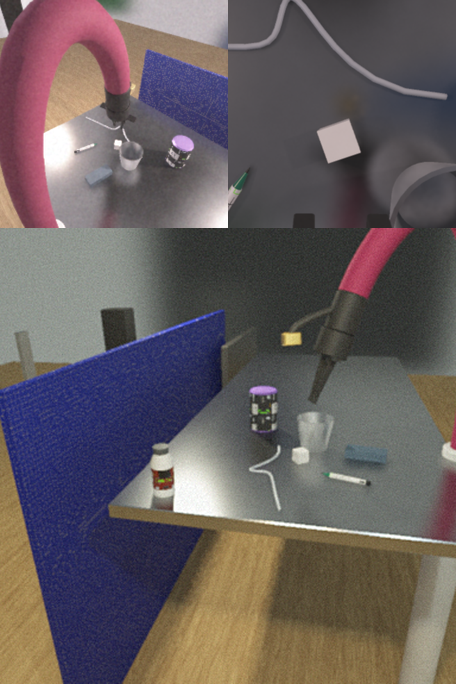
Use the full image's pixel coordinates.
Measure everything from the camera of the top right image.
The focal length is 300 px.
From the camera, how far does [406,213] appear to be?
257mm

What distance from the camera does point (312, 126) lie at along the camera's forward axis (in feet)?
0.853

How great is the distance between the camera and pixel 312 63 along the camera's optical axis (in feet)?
0.847

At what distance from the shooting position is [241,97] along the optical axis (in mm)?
260

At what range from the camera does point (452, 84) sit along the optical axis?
25.7 cm

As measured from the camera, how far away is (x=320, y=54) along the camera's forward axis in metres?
0.258

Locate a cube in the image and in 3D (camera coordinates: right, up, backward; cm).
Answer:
(338, 140), at (-0.3, -2.1, -23.3)

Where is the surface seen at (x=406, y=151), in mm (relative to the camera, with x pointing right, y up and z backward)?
(53, -31, -259)

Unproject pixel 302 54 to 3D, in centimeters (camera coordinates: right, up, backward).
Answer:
(-3.4, 5.2, -25.8)

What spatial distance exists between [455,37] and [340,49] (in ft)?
0.305

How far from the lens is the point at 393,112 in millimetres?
259

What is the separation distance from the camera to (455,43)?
0.840 ft
